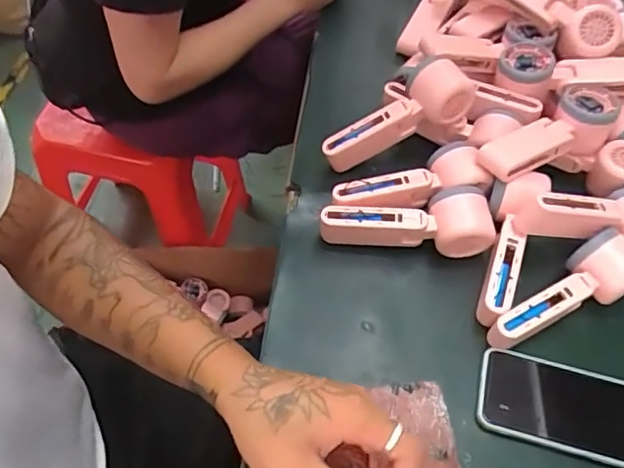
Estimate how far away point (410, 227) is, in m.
0.521
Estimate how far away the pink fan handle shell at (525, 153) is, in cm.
55.5
